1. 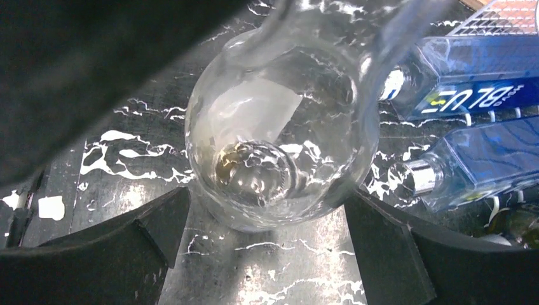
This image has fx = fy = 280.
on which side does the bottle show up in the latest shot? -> right
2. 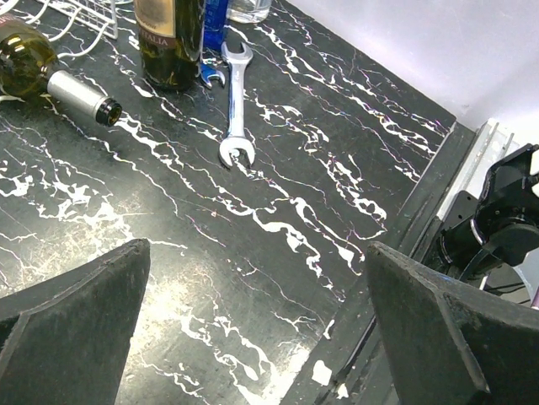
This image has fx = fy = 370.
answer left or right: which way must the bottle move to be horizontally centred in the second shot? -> right
